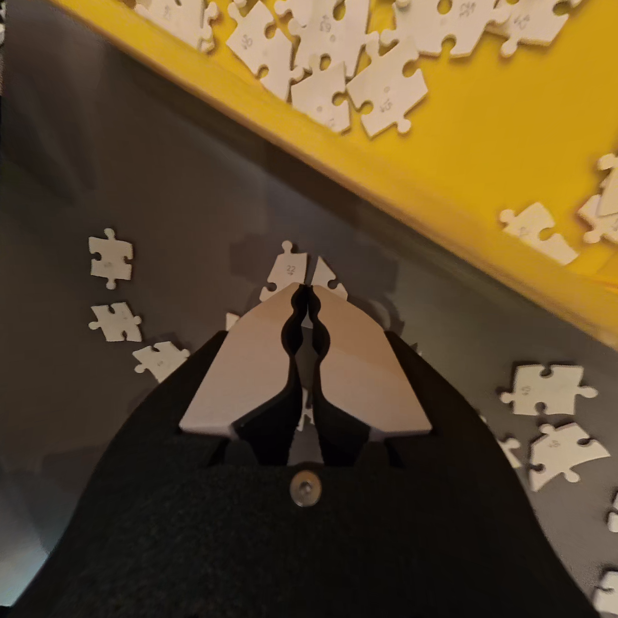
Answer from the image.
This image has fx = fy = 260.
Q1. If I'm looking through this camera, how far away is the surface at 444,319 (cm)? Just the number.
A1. 13.7

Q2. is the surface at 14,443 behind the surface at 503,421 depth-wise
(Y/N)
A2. Y

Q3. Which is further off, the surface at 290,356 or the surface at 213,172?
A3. surface at 213,172

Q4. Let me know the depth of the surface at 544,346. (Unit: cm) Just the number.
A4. 13.1

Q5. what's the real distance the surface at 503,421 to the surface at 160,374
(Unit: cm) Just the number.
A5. 21.2

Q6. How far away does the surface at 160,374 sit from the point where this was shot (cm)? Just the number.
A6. 17.7

